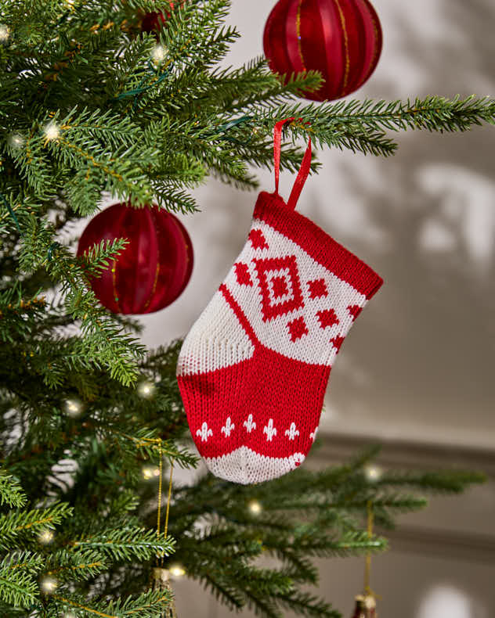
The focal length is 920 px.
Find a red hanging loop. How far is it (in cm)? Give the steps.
Position in the image: (301, 169)
Edge pixels: (280, 120), (294, 207)
Size in the image = √((294 − 280)² + (207 − 120)²) = 88 px
Real size ≈ 5.8 cm
Depth = focal length × real size / size in the image = 920 × 5.8 / 88 = 60.6 cm
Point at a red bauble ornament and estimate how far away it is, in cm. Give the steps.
Position in the image: (140, 258)
Edge pixels: (126, 204), (154, 310)
Size in the image = √((154 − 126)² + (310 − 204)²) = 110 px
Real size ≈ 8.1 cm
Depth = focal length × real size / size in the image = 920 × 8.1 / 110 = 67.7 cm
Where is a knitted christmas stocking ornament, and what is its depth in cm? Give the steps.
Position in the image: (271, 340)
Edge pixels: (230, 478), (308, 146)
Size in the image = √((308 − 230)² + (478 − 146)²) = 341 px
Real size ≈ 22.3 cm
Depth = focal length × real size / size in the image = 920 × 22.3 / 341 = 60.2 cm
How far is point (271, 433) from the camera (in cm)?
60.6
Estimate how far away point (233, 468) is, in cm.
58.0
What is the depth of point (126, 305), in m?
0.681
